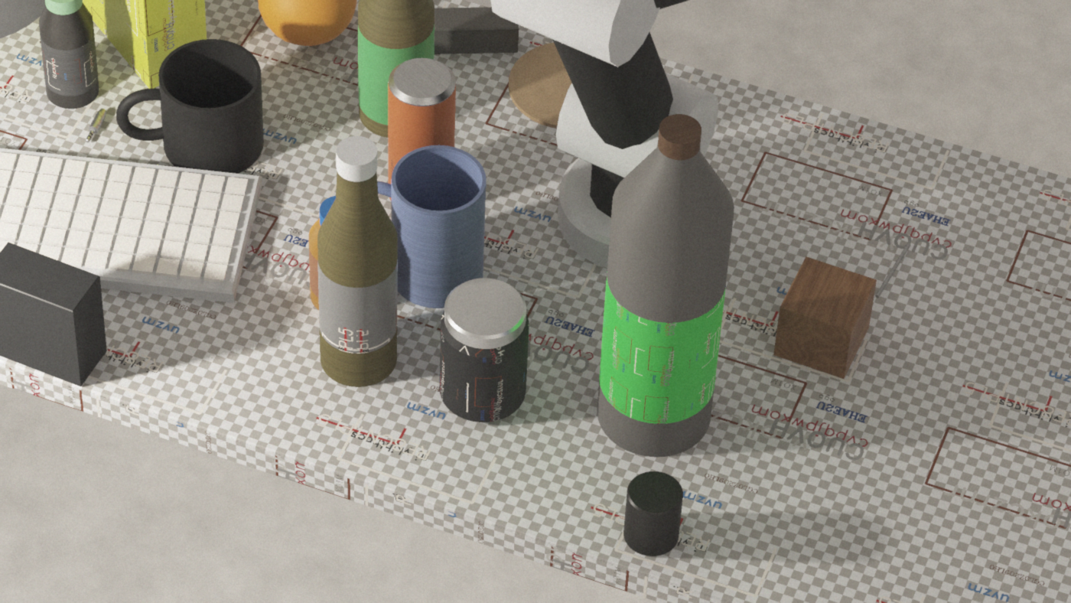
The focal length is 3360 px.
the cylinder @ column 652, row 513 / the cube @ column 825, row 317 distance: 0.2 meters.
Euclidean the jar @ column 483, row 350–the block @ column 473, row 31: 0.4 meters.
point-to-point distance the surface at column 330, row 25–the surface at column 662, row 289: 0.5 meters.
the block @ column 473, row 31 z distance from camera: 2.8 meters.
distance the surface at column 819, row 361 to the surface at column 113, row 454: 1.1 meters.
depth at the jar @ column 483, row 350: 2.5 meters.
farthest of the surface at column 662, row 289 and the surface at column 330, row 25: The surface at column 330, row 25.
